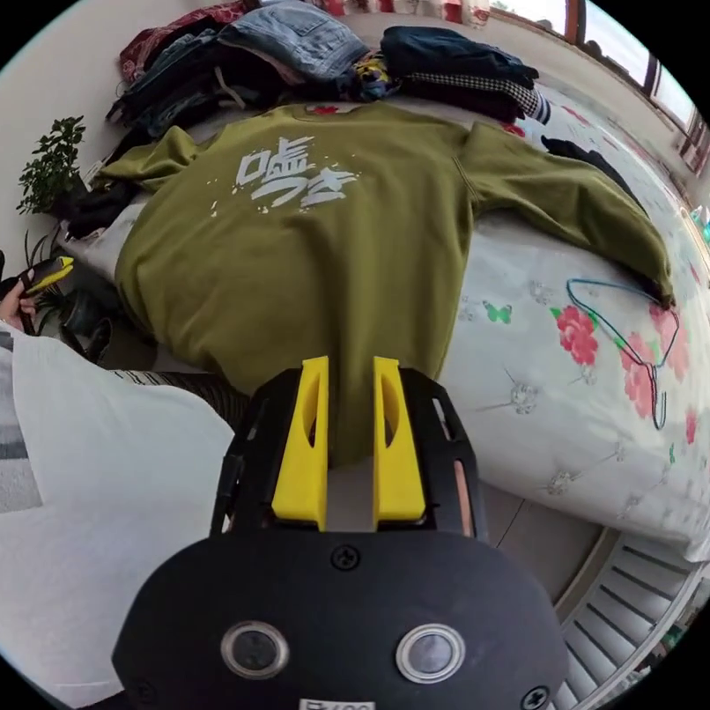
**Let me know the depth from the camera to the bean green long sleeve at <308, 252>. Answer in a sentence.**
The camera is 28.1 centimeters from the bean green long sleeve at <308, 252>.

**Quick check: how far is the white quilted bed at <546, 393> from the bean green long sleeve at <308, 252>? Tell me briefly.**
32.0 centimeters or so.

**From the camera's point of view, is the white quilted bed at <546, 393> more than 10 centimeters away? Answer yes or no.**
Yes.

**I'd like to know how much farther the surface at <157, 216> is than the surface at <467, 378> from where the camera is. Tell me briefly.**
My estimate is 10.7 centimeters.

